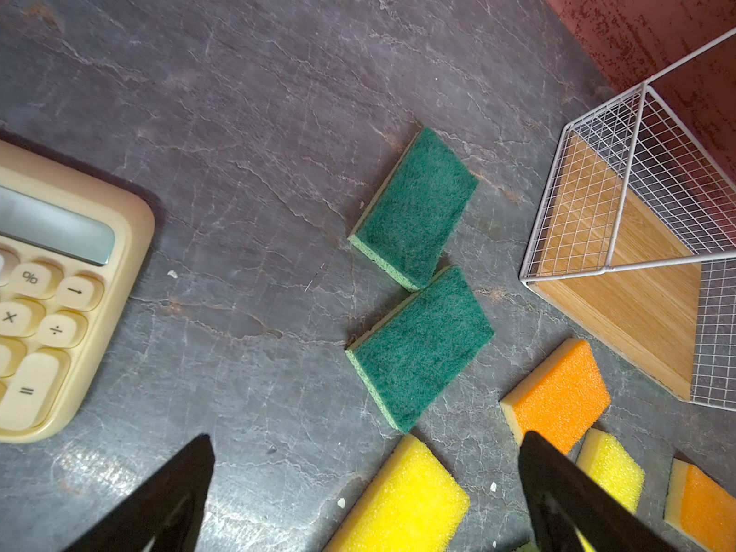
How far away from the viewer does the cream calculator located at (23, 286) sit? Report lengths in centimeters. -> It's roughly 15.2 cm from the lens.
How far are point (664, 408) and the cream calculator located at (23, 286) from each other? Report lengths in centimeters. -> 61.5 cm or so.
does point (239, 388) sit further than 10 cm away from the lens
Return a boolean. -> true
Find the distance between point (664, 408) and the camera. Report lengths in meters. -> I'd say 0.395 m.
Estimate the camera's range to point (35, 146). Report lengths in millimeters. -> About 178 mm from the camera.
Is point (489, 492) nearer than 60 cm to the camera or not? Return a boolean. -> true
